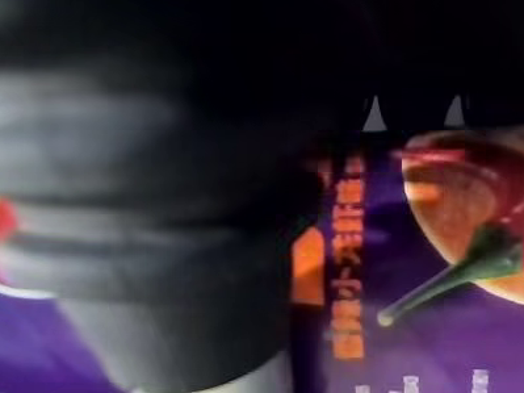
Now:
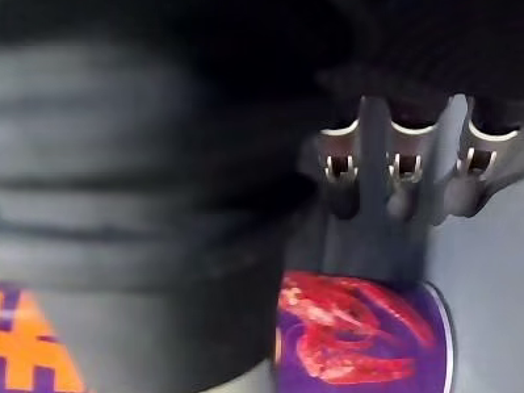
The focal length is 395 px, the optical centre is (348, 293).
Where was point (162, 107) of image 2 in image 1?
on the gripper
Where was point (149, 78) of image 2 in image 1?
on the gripper
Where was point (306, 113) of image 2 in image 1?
on the gripper
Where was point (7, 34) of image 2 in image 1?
on the gripper
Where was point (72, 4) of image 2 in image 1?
on the gripper
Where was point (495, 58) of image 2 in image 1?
on the gripper
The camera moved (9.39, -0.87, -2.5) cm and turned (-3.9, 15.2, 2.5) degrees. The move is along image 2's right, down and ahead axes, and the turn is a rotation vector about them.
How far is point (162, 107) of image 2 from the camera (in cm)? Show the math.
In image 1: it moves with the camera, so can't triangulate
Depth ≈ 4.1 cm
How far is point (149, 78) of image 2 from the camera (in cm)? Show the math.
In image 1: it moves with the camera, so can't triangulate
Depth ≈ 4.0 cm
